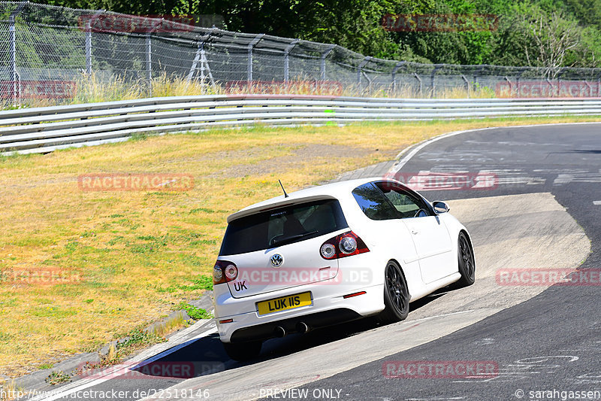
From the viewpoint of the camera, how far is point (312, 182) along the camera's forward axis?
111ft

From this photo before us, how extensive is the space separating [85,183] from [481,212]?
34.2 ft

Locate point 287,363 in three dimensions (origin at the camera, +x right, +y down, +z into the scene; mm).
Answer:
(-114, 1402, 13492)

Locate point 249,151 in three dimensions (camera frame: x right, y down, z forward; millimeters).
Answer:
(-1393, -1341, 42875)

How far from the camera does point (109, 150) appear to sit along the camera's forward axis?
1629 inches

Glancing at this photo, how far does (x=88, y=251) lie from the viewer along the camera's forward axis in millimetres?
23516

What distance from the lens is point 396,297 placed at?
14.8m

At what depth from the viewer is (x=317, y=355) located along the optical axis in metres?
13.5

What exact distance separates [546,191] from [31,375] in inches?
629

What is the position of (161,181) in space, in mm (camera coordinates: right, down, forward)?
(-3055, -414, 34406)

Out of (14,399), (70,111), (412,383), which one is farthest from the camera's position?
(70,111)

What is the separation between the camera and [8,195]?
100ft

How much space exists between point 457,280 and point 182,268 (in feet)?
18.9

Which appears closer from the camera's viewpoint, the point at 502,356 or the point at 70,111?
the point at 502,356

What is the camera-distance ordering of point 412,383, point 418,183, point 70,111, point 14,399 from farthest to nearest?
1. point 70,111
2. point 418,183
3. point 14,399
4. point 412,383

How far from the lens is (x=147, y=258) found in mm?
22984

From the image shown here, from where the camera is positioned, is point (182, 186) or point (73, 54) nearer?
point (182, 186)

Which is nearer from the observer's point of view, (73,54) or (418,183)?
(418,183)

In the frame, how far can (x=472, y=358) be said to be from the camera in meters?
11.1

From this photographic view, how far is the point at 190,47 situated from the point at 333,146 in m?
8.27

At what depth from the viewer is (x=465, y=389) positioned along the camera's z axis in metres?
9.82

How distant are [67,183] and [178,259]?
10.9 metres

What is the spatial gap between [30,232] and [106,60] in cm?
1961
